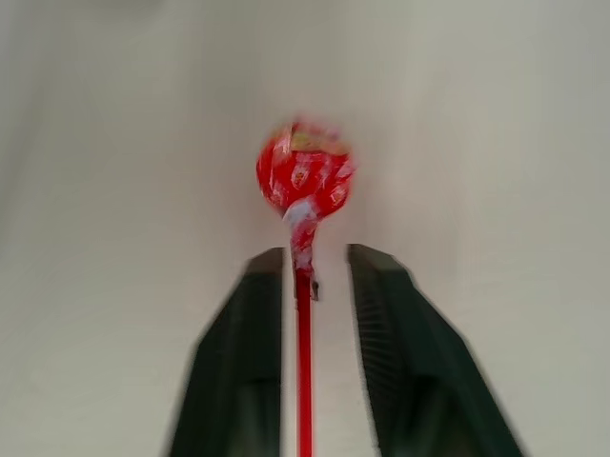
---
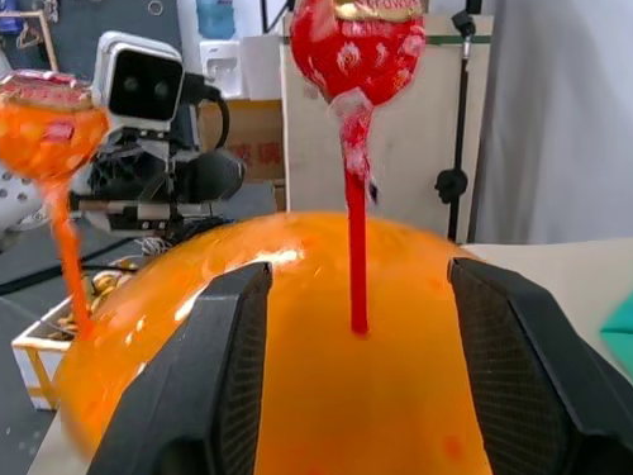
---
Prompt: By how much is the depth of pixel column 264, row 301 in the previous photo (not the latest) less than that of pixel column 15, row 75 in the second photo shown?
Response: 6.5 centimetres.

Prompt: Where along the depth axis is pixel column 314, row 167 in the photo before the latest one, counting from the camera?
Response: 9.9 centimetres.

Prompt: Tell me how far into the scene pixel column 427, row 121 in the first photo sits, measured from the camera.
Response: 12.7 centimetres.

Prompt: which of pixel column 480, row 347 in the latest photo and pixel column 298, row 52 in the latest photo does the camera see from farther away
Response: Pixel column 298, row 52 in the latest photo.

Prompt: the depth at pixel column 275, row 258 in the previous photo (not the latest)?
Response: 9.3 centimetres.

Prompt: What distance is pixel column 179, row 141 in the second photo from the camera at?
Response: 34.0 centimetres.

